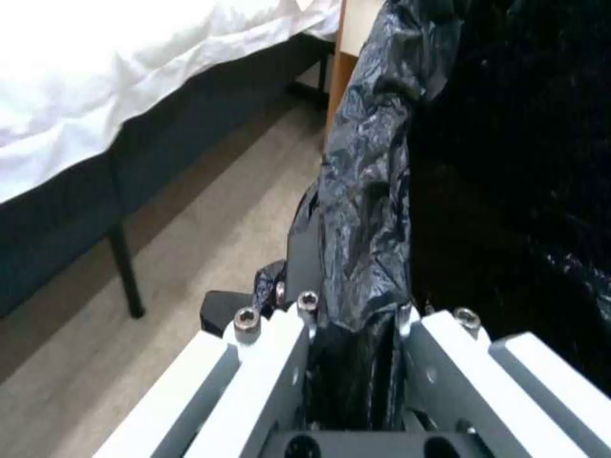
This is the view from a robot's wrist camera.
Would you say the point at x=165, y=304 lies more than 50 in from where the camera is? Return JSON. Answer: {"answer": false}
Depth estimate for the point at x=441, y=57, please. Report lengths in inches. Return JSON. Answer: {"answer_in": 6.1}
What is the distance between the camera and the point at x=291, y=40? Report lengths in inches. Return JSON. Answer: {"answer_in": 33.9}
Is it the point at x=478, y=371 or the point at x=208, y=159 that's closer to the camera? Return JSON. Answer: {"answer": "point at x=478, y=371"}
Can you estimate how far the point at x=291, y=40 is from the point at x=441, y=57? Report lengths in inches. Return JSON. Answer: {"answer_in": 30.8}
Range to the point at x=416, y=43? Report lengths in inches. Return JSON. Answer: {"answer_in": 5.8}
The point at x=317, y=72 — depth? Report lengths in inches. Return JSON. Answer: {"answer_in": 53.0}
